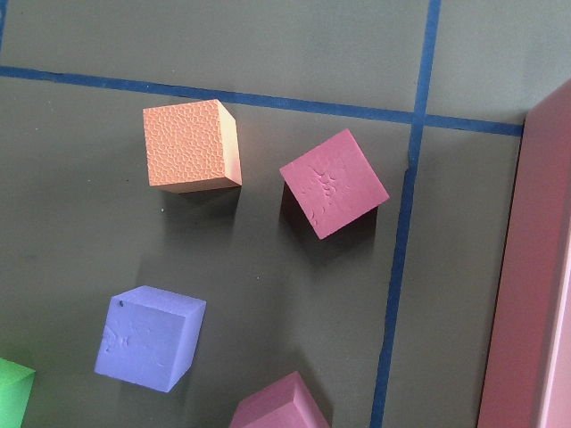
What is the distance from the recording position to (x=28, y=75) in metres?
0.387

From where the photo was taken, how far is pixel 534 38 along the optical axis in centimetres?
35.0

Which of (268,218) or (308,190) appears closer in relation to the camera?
(308,190)

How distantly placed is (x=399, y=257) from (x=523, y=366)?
119 millimetres

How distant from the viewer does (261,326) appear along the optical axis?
1.192ft

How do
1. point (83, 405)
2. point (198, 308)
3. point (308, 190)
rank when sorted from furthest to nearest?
1. point (83, 405)
2. point (198, 308)
3. point (308, 190)

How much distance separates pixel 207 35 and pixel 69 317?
0.288m

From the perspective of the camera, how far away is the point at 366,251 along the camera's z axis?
0.357m

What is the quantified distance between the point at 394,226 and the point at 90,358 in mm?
299

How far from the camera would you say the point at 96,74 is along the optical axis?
38.2cm

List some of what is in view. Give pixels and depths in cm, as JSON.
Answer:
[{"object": "magenta cube", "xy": [333, 182], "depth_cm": 30.4}]

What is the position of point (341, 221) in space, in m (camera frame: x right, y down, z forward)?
(0.040, 0.007, 0.303)

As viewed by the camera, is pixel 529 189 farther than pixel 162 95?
No

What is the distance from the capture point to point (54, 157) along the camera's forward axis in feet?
1.257

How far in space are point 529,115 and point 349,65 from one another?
0.510 feet

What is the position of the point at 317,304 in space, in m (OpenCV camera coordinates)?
(0.027, 0.080, 0.360)

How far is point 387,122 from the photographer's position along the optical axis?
0.358 m

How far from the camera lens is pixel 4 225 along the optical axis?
386mm
